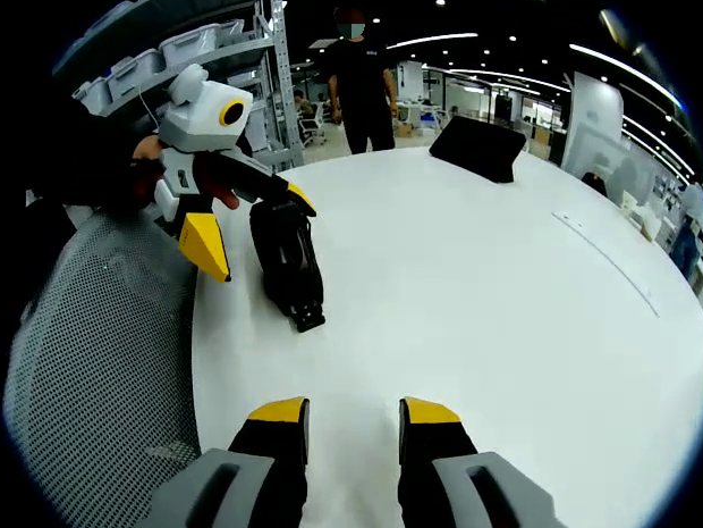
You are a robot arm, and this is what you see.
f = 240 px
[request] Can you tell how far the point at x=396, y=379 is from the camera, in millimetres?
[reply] 153 mm
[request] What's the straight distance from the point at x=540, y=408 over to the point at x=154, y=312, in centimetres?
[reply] 36.1 cm
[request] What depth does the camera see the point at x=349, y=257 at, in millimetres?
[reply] 259 mm
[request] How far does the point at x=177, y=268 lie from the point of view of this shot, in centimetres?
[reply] 25.8 cm
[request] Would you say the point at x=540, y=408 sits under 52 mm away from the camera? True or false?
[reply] false
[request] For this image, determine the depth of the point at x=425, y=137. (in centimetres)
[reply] 318.2 cm
